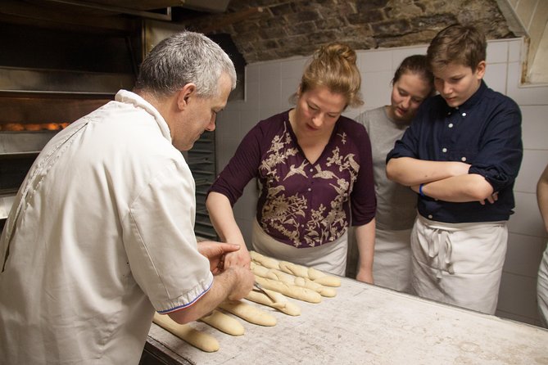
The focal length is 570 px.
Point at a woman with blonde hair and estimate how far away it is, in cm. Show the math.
Location: (306, 174)
Edge pixels: (283, 259), (339, 43)
Apparent size = √((339 − 283)² + (259 − 43)²) = 223 px
True size ≈ 82.1 cm
Depth = focal length × true size ÷ apparent size = 570 × 82.1 ÷ 223 = 209.9 cm
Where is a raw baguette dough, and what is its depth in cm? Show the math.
Location: (292, 280)
Edge pixels: (251, 267), (336, 294)
Apparent size = √((336 − 251)² + (294 − 267)²) = 89 px
True size ≈ 30.7 cm
Depth = focal length × true size ÷ apparent size = 570 × 30.7 ÷ 89 = 196.6 cm
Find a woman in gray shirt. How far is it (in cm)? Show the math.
Location: (387, 189)
Edge pixels: (388, 287), (408, 56)
Apparent size = √((408 − 388)² + (287 − 56)²) = 232 px
True size ≈ 101.1 cm
Depth = focal length × true size ÷ apparent size = 570 × 101.1 ÷ 232 = 248.4 cm
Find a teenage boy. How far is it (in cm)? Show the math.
Location: (460, 176)
Edge pixels: (460, 26), (460, 306)
Apparent size = 306 − 26 = 280 px
True size ≈ 101.5 cm
Depth = focal length × true size ÷ apparent size = 570 × 101.5 ÷ 280 = 206.6 cm
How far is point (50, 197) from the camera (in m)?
1.344
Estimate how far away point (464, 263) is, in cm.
207.0
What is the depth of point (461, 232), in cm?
207.2
